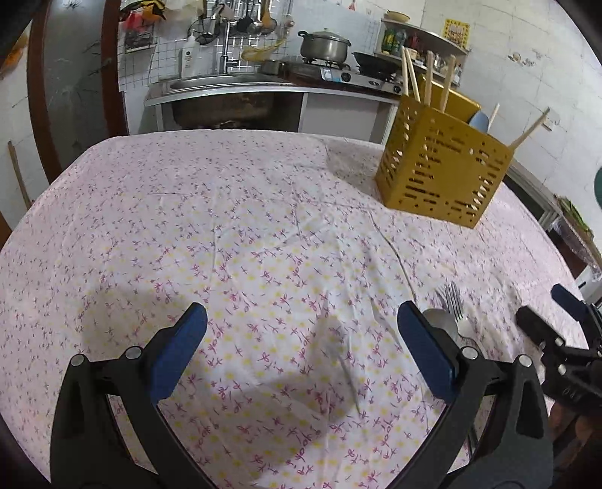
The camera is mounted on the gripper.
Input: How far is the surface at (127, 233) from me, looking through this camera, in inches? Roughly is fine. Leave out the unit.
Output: 7
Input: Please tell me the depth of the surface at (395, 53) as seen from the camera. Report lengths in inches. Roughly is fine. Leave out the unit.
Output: 50
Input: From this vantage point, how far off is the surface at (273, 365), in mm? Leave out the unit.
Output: 126
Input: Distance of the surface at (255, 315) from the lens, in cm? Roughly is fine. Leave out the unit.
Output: 15
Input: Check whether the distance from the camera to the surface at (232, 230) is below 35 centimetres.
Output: yep
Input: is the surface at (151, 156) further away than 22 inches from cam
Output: nope
